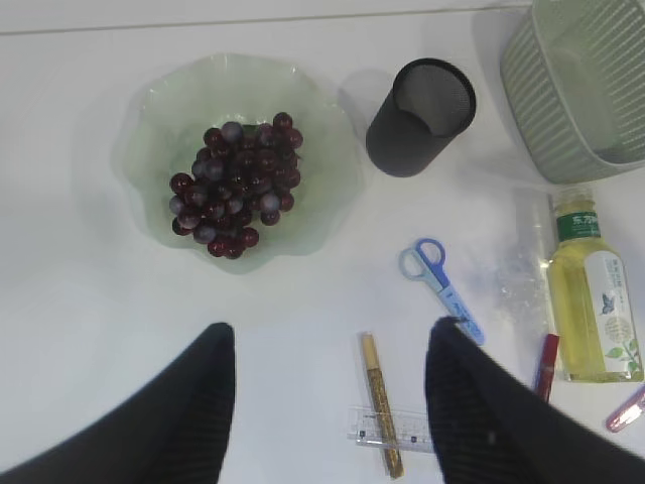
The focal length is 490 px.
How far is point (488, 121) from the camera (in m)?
0.60
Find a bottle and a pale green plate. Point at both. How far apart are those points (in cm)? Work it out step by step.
Bottle: at (592, 312), depth ~ 49.6 cm
Pale green plate: at (223, 88), depth ~ 50.8 cm
Gap in the image plane ~ 43.3 cm
Depth gap = 50.8 - 49.6 = 1.2 cm
Total distance = sqrt(gap in the image plane**2 + depth gap**2) = sqrt(43.3**2 + 1.2**2) = 43.3 cm
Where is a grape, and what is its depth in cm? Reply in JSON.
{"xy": [179, 182], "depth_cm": 42.1}
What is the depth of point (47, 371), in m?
0.44
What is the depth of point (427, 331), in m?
0.51
